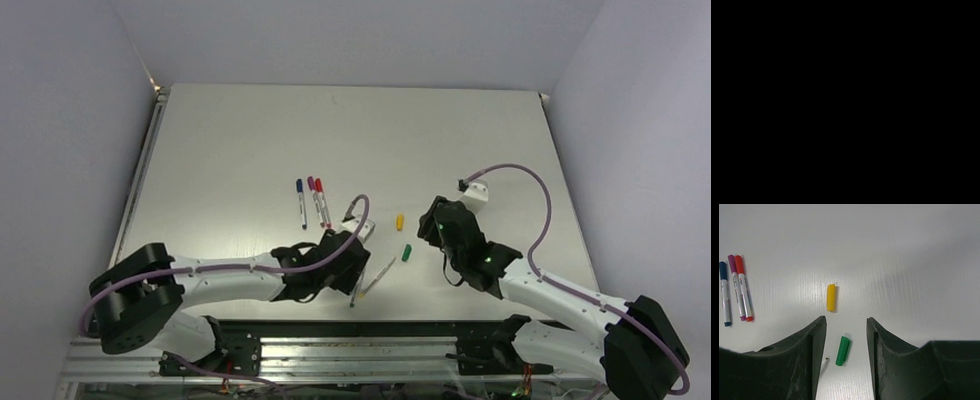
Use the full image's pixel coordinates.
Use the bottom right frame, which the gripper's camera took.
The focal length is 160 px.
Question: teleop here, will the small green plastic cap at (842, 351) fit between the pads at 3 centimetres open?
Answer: Yes

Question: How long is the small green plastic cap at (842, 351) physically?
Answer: Best guess, 4.1 centimetres.

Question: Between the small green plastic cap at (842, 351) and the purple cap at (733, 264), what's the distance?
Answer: It's about 29.4 centimetres.

